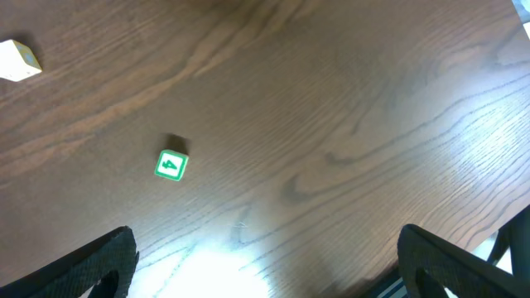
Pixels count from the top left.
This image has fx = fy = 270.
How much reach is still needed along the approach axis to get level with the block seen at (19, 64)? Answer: 8.6 inches
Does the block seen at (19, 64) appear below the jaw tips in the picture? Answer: no
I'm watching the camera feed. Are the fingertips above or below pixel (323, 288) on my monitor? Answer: above
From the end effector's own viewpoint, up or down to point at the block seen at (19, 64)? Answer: up
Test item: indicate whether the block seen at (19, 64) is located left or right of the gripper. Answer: left
